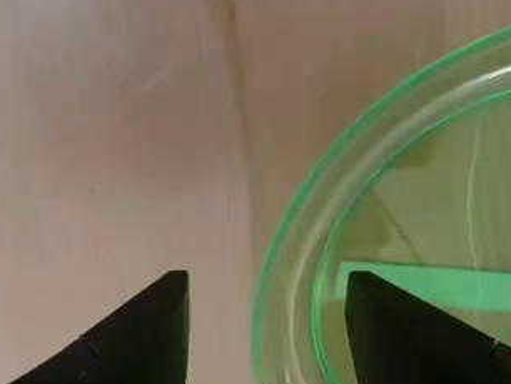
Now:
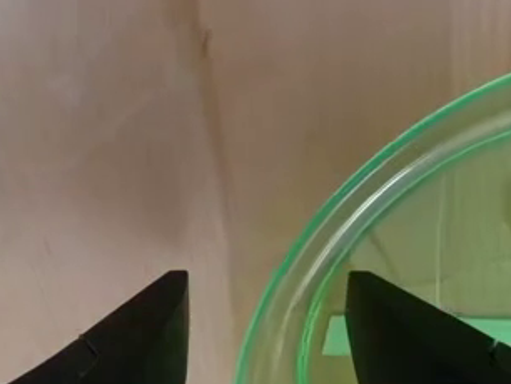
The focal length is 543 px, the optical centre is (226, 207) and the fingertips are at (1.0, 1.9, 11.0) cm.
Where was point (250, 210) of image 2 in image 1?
[265, 159]
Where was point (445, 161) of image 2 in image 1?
[435, 123]
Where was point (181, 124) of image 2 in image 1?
[210, 79]
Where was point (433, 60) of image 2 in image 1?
[427, 26]
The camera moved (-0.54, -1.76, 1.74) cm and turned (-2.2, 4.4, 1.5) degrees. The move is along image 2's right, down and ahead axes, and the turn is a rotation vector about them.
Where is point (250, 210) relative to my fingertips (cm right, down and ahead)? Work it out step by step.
Same point in image 1: (265, 159)
Lens distortion: small
Without the rotation = (265, 159) rotated by (2.2, -4.4, -1.5) degrees = (222, 138)
Shift in y = 138 - 210 = -72 px
Pixels from centre = 138 - 207 = -69 px
Depth = (focal length * move down - pixels from centre * move ahead) / shift = (543 * (-1.76) - (-69) * 1.74) / (-72) = (-955.68 - (-120.06)) / (-72) = -835.62 / (-72) = 11.6 cm
Right of the camera = (x - centre x) * depth / focal length = (250 - 226) * 11.6 / 543 = 0.5 cm
Down from the camera = (y - centre y) * depth / focal length = (210 - 207) * 11.6 / 543 = 0.1 cm
Offset = (right, down, depth) - fingertips = (0.5, 0.1, 11.6) - (1.0, 1.9, 11.0) = (-0.5, -1.8, 0.6) cm
Between the fingers? maybe
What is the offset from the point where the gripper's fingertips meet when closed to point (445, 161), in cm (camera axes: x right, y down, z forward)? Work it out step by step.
Same point in image 1: (435, 123)
Lens distortion: small
Without the rotation = (435, 123) rotated by (2.2, -4.4, -1.5) degrees = (387, 99)
Shift in y = 99 - 161 = -62 px
Pixels from centre = 99 - 207 = -108 px
Depth = (focal length * move down - pixels from centre * move ahead) / shift = (543 * (-1.76) - (-108) * 1.74) / (-62) = (-955.68 - (-187.92)) / (-62) = -767.76 / (-62) = 12.4 cm
Right of the camera = (x - centre x) * depth / focal length = (445 - 226) * 12.4 / 543 = 5.0 cm
Down from the camera = (y - centre y) * depth / focal length = (161 - 207) * 12.4 / 543 = -1.1 cm
Offset = (right, down, depth) - fingertips = (5.0, -1.1, 12.4) - (1.0, 1.9, 11.0) = (4.0, -3.0, 1.4) cm
Between the fingers? no
